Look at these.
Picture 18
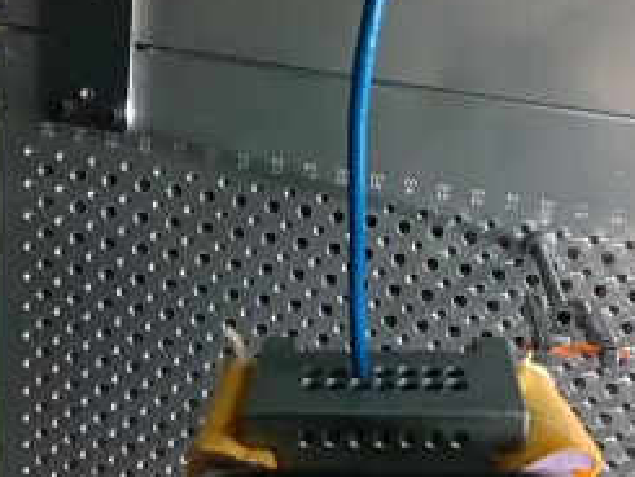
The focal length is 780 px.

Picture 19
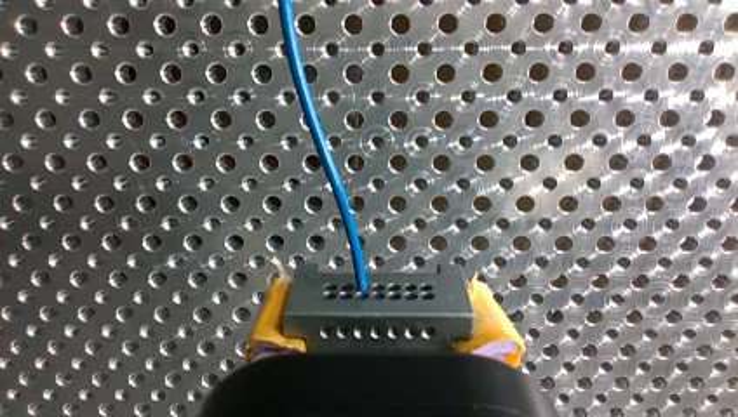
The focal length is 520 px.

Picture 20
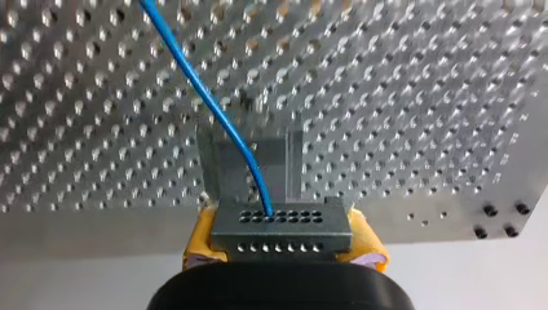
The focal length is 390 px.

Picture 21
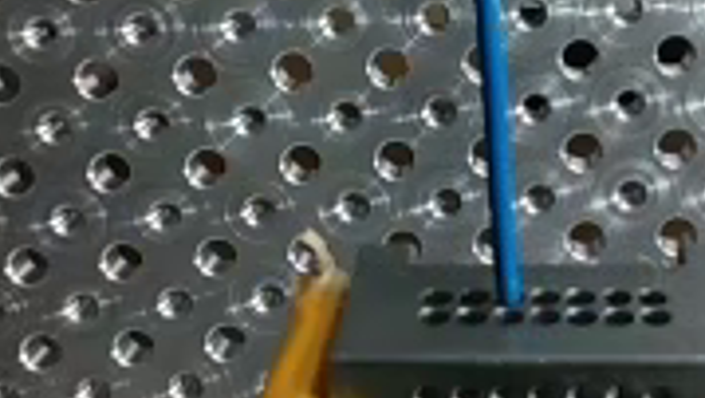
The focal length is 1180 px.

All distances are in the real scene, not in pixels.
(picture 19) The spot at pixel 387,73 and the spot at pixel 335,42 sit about 2.6 cm from each other.
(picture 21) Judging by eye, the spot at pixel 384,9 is 24.4 cm from the camera.
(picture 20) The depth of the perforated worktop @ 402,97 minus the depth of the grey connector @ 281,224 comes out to 16.7 cm.
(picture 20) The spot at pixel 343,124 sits 29.3 cm from the camera.
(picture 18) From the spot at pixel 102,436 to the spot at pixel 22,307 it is 10.1 cm.
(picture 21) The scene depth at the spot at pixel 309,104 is 25.2 cm.
